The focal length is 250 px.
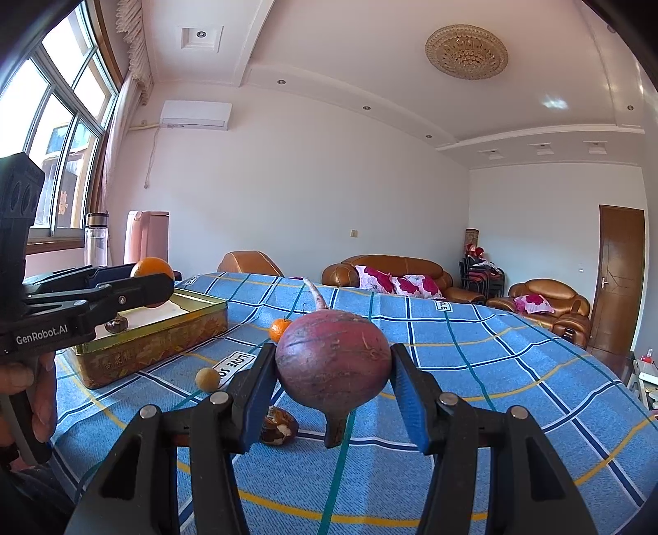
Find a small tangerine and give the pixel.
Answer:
(280,329)

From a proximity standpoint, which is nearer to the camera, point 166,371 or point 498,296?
point 166,371

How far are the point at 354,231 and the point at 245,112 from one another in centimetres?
201.1

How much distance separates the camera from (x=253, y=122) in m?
2.348

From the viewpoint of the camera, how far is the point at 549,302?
95.01 inches

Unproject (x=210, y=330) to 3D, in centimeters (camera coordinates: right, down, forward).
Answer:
(-19.2, 7.5, 36.4)

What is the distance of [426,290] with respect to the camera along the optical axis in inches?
114.50

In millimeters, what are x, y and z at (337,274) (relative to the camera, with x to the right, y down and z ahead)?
(57, -101, 2807)

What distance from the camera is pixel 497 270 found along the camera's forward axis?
345.7 cm

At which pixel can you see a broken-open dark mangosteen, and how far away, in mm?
[280,428], 167 mm

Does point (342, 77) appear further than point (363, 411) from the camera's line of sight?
Yes

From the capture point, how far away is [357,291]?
0.547 meters

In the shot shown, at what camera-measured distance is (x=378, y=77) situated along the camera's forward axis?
2.089 metres

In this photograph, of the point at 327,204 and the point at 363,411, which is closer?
the point at 363,411

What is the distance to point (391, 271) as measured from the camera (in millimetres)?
3101

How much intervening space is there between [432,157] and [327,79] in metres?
2.264

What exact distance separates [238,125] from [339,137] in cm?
127.7

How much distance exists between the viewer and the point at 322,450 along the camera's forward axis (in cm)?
16.7

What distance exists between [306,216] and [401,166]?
1.710m
